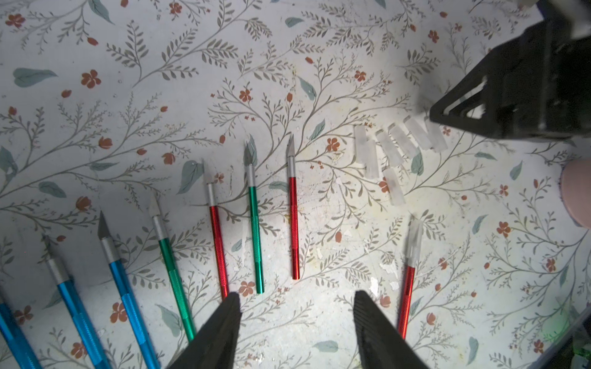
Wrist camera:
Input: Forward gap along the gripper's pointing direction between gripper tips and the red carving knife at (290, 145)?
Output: 5.9 inches
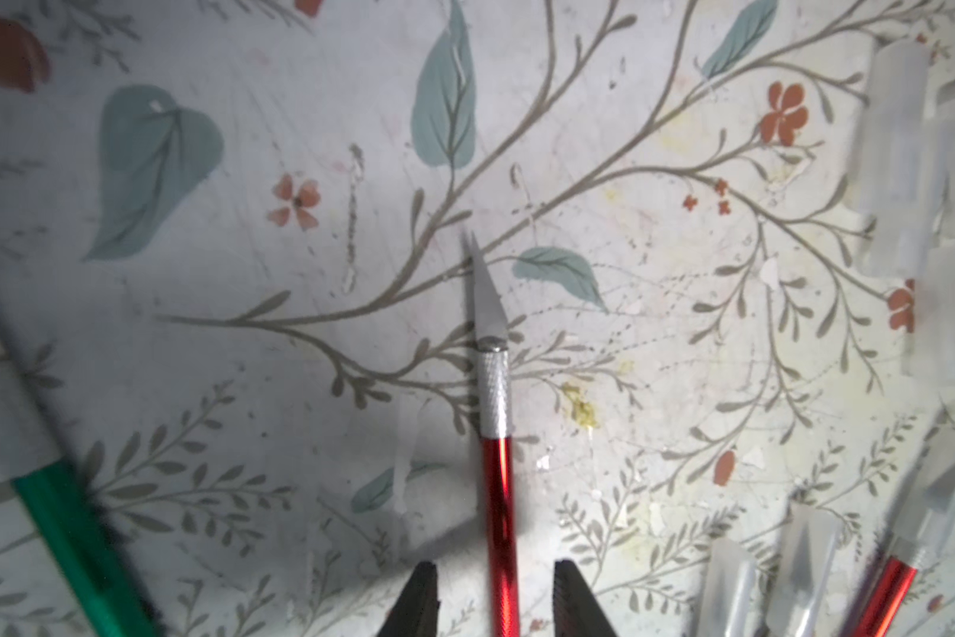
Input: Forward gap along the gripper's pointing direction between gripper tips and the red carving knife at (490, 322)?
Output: 1.1 inches
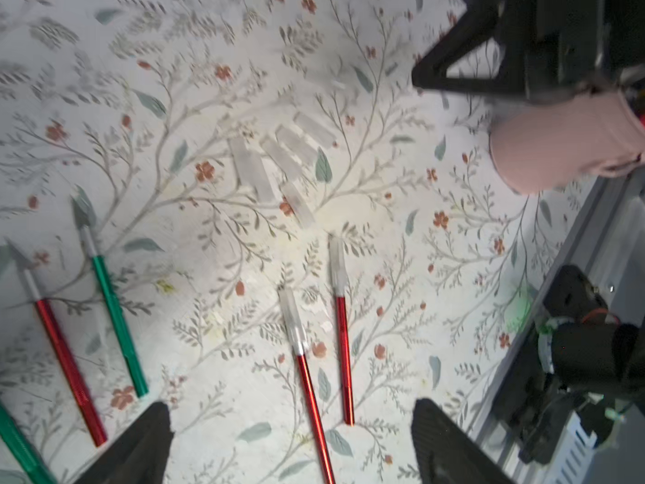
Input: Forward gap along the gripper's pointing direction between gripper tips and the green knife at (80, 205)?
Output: 5.6 inches
